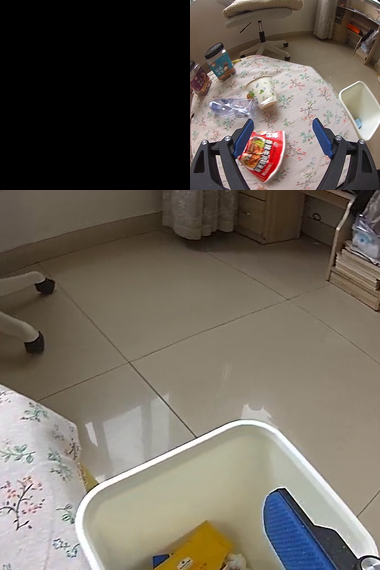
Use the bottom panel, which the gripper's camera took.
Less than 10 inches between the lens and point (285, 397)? no
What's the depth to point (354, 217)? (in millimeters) 1074 millimeters
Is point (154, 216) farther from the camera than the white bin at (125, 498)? yes
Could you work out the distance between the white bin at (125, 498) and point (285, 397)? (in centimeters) 55.1 centimeters
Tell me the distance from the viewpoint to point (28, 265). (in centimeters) 123.1 centimeters
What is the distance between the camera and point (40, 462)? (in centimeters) 31.2 centimeters
